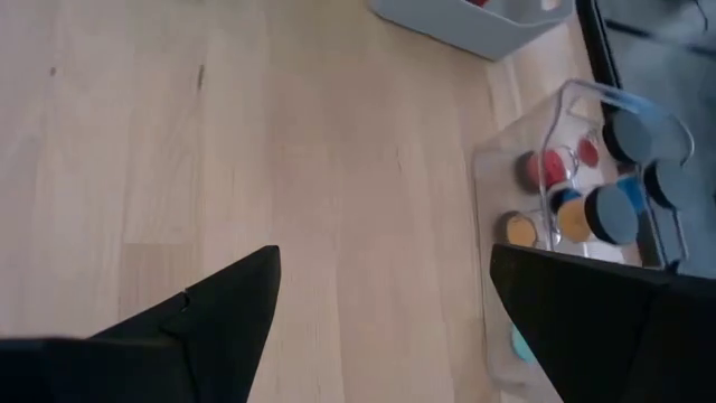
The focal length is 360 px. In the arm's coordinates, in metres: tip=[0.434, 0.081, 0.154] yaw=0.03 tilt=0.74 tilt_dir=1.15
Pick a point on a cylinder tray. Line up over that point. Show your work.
Cylinder tray: pixel (582, 178)
Where the gripper would land: (285, 288)
Gap right in the image ≈ 0.264 m
Gap up in the image ≈ 0.103 m
Image right, in the arm's axes = (cos(yaw), sin(yaw)) = (cos(0.03), sin(0.03)) = (1.000, 0.030)
Image up, in the arm's axes = (-sin(yaw), cos(yaw)) = (-0.030, 1.000)
Move = gap right · image right + gap up · image up = 0.264 · (1.000, 0.030) + 0.103 · (-0.030, 1.000) = (0.261, 0.111) m
Target = tip + move = (0.434, 0.081) + (0.261, 0.111) = (0.695, 0.192) m
Length of the move = √(0.261² + 0.111²) = 0.284 m
Lined up before the move (within 0.02 m)? 0.284 ≥ 0.02, so no
